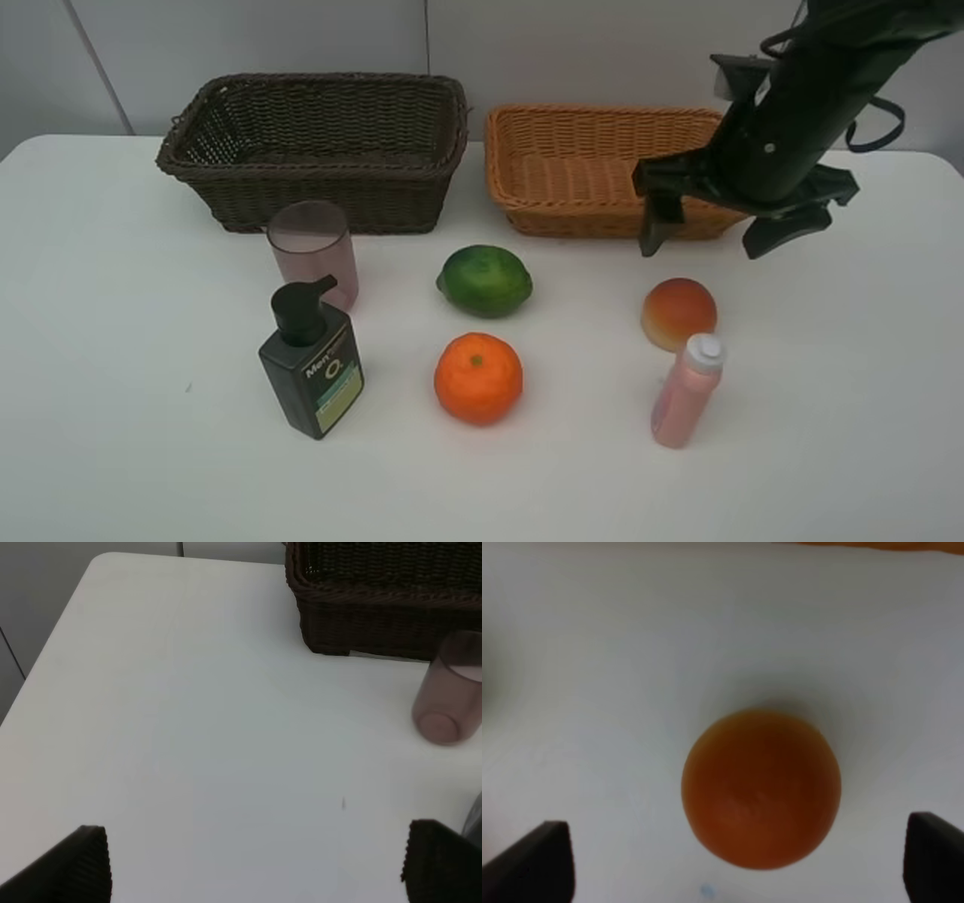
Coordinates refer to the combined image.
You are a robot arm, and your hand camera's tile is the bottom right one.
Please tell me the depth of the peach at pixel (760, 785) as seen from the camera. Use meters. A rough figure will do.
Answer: around 0.18 meters
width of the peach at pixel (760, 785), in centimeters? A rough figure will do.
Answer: around 7 centimeters
